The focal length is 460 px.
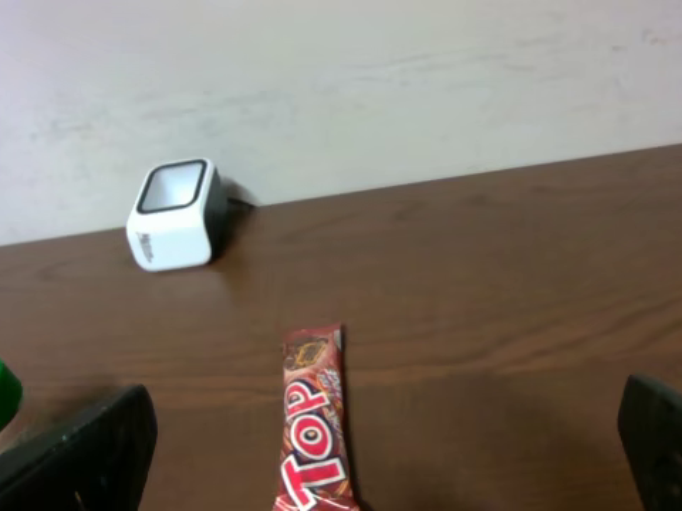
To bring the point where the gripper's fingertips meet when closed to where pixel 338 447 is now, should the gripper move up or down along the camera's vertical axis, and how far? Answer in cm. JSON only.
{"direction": "down", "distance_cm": 7.3}

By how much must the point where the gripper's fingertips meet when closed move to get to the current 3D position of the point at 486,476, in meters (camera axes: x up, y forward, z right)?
(-0.085, 0.148, 0.071)

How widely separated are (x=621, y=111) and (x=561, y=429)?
0.44 metres

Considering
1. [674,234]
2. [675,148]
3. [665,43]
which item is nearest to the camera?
[674,234]

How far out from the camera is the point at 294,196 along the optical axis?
0.62 metres

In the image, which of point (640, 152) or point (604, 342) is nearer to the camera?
point (604, 342)

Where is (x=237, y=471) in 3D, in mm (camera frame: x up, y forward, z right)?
(-131, 283, -61)

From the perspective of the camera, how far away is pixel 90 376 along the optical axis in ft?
1.29

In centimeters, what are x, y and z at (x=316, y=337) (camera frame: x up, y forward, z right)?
(-6.2, 35.1, -1.8)

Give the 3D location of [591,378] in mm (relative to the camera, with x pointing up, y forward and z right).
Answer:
(-78, 278, 159)

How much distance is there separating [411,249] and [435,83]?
0.21m

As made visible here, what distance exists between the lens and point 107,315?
0.47 meters

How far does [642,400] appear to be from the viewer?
8.0 cm

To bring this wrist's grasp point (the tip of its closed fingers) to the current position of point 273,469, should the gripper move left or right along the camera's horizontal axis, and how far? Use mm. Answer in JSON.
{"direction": "left", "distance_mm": 48}

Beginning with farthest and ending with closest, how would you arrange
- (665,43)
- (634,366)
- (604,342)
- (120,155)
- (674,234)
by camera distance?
(120,155), (665,43), (674,234), (604,342), (634,366)

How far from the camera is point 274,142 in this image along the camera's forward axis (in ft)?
1.91

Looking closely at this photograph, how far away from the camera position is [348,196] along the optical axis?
595 millimetres

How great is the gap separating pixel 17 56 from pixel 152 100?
0.499 feet

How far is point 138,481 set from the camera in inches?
3.76

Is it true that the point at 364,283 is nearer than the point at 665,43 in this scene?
Yes

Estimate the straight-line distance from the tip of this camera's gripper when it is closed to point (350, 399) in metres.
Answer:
0.23

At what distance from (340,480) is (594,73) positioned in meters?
0.51

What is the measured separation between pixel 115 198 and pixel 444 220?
1.445 feet

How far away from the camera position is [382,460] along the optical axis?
0.872 ft

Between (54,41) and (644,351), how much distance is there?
658mm

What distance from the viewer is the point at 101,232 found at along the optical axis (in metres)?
0.66

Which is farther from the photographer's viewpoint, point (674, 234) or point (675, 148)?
point (675, 148)
